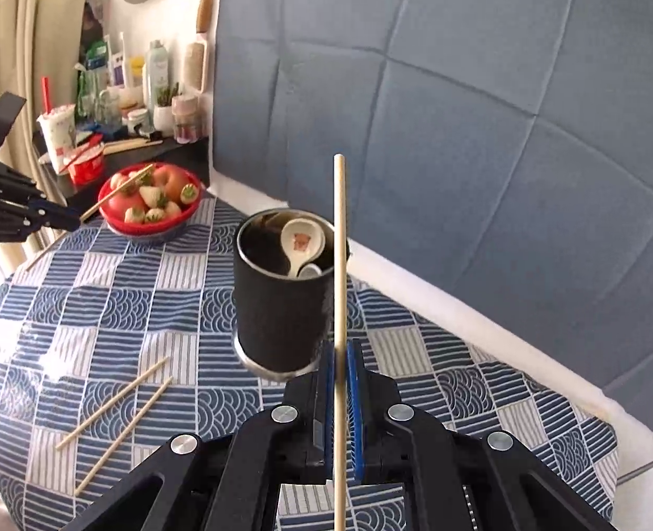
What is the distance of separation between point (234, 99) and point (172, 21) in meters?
0.312

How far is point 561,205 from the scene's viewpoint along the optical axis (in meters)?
0.319

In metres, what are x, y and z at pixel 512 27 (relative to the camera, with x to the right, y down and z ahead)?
(0.212, -0.276, 0.251)

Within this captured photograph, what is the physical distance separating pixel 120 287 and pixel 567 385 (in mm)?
707

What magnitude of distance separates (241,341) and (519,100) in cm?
43.2

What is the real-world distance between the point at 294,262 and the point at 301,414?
0.263 meters

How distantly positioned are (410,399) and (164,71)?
0.834 m

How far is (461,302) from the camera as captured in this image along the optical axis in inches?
19.28

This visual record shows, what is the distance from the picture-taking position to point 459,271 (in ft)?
1.513

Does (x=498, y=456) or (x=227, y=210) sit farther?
(x=227, y=210)

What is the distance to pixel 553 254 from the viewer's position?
352mm

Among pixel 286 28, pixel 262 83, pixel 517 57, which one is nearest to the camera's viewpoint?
pixel 517 57

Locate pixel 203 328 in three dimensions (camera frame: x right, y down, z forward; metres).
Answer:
(-0.159, 0.081, 0.391)

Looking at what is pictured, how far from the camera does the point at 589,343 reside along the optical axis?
36.4 centimetres

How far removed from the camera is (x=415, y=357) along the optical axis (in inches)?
16.15

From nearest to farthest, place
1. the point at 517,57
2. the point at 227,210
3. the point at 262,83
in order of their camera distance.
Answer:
the point at 517,57
the point at 262,83
the point at 227,210

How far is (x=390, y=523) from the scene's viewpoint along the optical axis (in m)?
0.246

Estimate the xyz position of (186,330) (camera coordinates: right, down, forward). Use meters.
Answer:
(-0.179, 0.082, 0.383)

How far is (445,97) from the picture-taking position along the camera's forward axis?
34.8 cm

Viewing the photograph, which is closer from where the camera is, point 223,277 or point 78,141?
point 223,277

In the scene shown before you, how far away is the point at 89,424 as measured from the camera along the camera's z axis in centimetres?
25.6

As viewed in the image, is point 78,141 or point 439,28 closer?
point 439,28

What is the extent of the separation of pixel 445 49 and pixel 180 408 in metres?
0.521
